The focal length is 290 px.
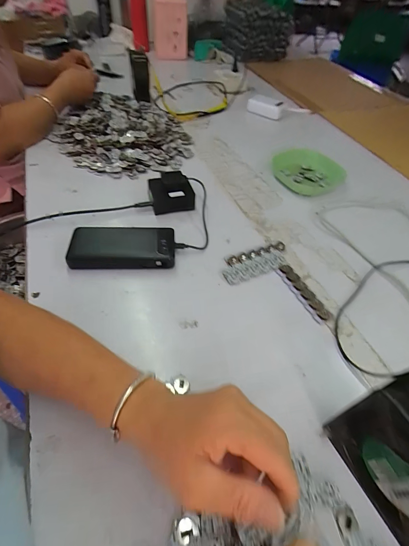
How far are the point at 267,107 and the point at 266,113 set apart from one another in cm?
2.1

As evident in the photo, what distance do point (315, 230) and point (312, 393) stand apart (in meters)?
0.299

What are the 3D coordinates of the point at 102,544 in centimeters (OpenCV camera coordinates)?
(-8.5, 22.8, 24.5)

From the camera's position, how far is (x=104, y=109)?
73.8 cm

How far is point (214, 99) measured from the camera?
1.000 metres

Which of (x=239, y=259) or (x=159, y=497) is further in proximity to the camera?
(x=239, y=259)

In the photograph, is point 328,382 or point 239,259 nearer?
point 328,382

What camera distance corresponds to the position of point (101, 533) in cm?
25.1

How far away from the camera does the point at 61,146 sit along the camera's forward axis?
64.5 cm

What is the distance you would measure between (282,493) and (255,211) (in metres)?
0.462

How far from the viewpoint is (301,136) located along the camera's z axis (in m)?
0.797

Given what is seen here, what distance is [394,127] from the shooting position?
3.536 feet

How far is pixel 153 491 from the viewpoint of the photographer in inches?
10.72

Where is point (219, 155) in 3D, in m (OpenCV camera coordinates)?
(0.035, -0.278, 0.693)

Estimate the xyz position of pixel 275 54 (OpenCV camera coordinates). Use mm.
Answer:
(337, -1032, 1379)

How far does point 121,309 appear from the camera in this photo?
39.4cm

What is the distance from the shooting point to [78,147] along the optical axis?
2.095ft

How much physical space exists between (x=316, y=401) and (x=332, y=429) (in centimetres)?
4.1

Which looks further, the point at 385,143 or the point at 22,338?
the point at 385,143

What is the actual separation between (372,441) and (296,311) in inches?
7.24

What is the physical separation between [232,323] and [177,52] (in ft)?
4.294

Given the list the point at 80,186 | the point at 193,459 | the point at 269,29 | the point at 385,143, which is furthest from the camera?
the point at 269,29

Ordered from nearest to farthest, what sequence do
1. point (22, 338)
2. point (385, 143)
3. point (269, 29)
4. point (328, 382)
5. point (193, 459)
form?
point (193, 459), point (22, 338), point (328, 382), point (385, 143), point (269, 29)
